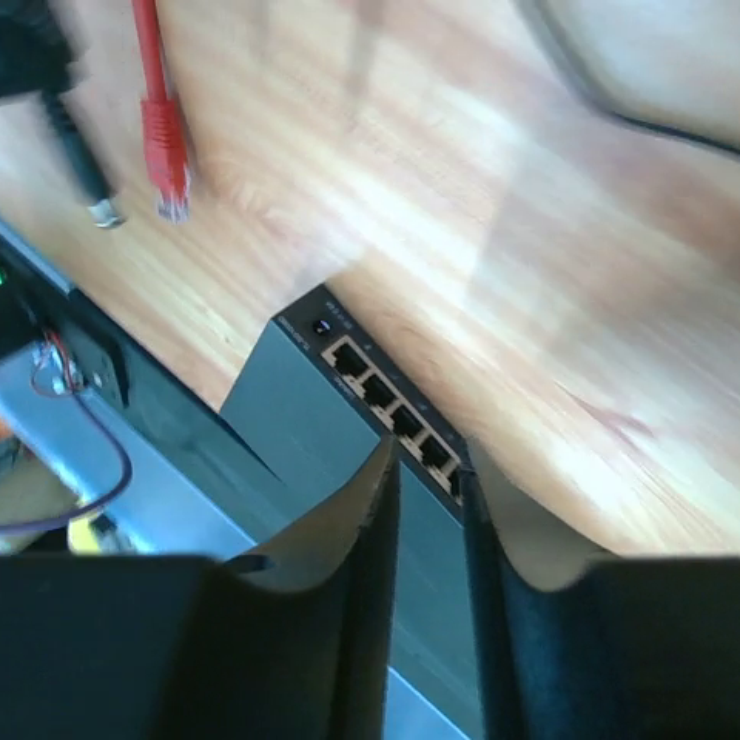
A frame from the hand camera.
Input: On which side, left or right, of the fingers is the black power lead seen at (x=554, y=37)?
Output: right
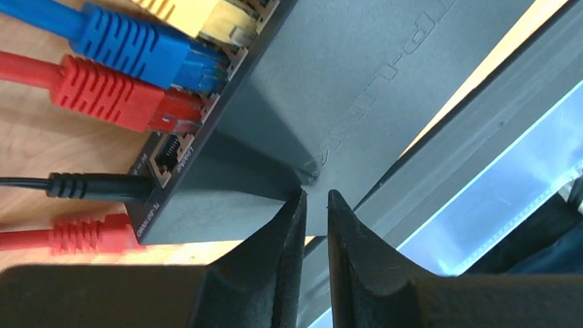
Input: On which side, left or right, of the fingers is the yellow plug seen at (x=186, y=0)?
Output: left
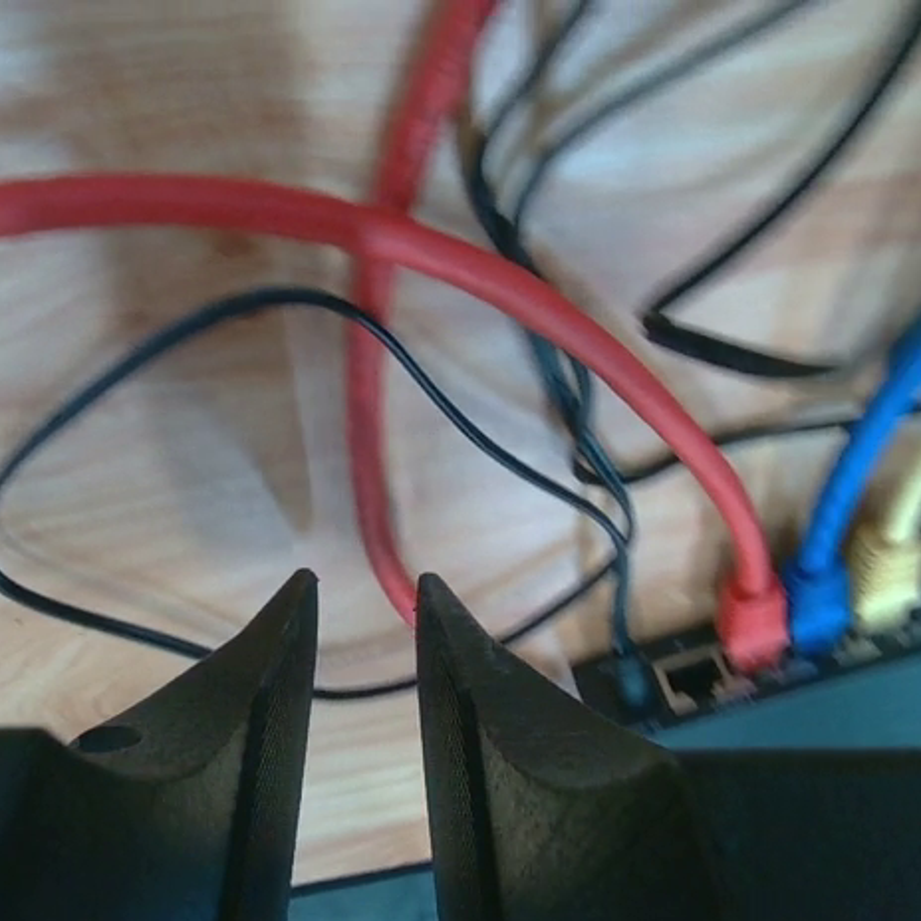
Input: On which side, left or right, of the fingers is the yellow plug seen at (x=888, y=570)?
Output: right
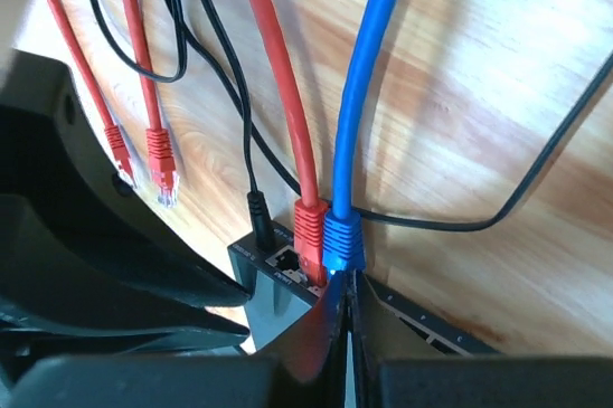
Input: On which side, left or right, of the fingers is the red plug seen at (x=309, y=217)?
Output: left
